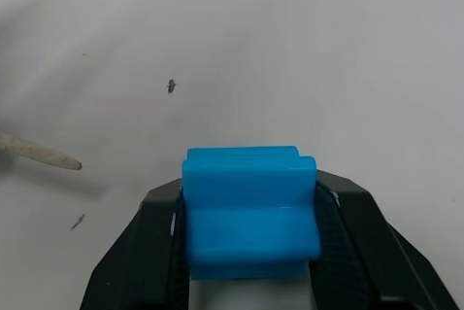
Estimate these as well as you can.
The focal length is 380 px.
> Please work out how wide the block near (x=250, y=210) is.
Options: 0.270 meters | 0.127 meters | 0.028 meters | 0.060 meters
0.028 meters
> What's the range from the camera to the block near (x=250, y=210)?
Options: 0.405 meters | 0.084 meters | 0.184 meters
0.084 meters
